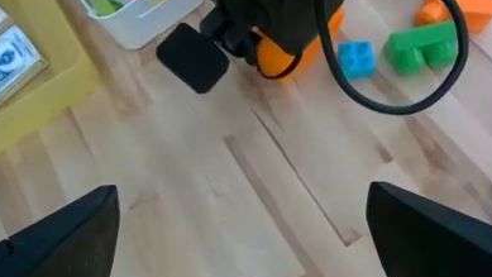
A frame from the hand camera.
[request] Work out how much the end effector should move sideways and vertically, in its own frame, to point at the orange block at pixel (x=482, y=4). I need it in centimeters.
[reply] Right: 25.2 centimeters and up: 3.6 centimeters
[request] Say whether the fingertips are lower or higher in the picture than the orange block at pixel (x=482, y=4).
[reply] Lower
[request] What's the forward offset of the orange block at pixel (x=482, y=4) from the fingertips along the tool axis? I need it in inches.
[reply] 12.8 inches
